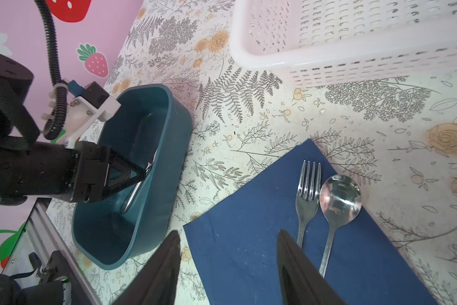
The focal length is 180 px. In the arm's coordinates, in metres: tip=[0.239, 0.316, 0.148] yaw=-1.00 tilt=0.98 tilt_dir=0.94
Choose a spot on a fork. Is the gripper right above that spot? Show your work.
Fork: at (308, 196)
Spot straight below the gripper: (284, 231)
Error right in the image ≈ 0.031 m
Error up in the image ≈ 0.033 m
Image right, in the arm's axes = (cos(yaw), sin(yaw)) = (cos(-1.00), sin(-1.00)) = (0.540, -0.841)
Image up, in the arm's axes = (-sin(yaw), cos(yaw)) = (0.841, 0.540)
Move = error right × image right + error up × image up = 0.031 × (0.540, -0.841) + 0.033 × (0.841, 0.540) = (0.044, -0.008) m
Goal = tip + move = (0.239, 0.316) + (0.044, -0.008) = (0.283, 0.308) m
Length of the move = √(0.044² + (-0.008)²) = 0.045 m
Lined up (within 0.02 m)? 0.045 ≥ 0.02, so no
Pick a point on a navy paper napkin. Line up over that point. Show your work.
Navy paper napkin: at (252, 204)
Spot straight below the gripper: (284, 231)
Error right in the image ≈ -0.035 m
Error up in the image ≈ 0.029 m
Image right, in the arm's axes = (cos(yaw), sin(yaw)) = (cos(-1.00), sin(-1.00)) = (0.540, -0.841)
Image up, in the arm's axes = (-sin(yaw), cos(yaw)) = (0.841, 0.540)
Move = error right × image right + error up × image up = -0.035 × (0.540, -0.841) + 0.029 × (0.841, 0.540) = (0.005, 0.045) m
Goal = tip + move = (0.239, 0.316) + (0.005, 0.045) = (0.244, 0.361) m
Length of the move = √(0.005² + 0.045²) = 0.045 m
Lined up to begin with (within 0.02 m)? 0.045 ≥ 0.02, so no
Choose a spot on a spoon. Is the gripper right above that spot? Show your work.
Spoon: at (340, 197)
Spot straight below the gripper: (284, 231)
Error right in the image ≈ 0.060 m
Error up in the image ≈ 0.028 m
Image right, in the arm's axes = (cos(yaw), sin(yaw)) = (cos(-1.00), sin(-1.00)) = (0.540, -0.841)
Image up, in the arm's axes = (-sin(yaw), cos(yaw)) = (0.841, 0.540)
Move = error right × image right + error up × image up = 0.060 × (0.540, -0.841) + 0.028 × (0.841, 0.540) = (0.056, -0.035) m
Goal = tip + move = (0.239, 0.316) + (0.056, -0.035) = (0.295, 0.281) m
Length of the move = √(0.056² + (-0.035)²) = 0.066 m
Lined up (within 0.02 m)? 0.066 ≥ 0.02, so no
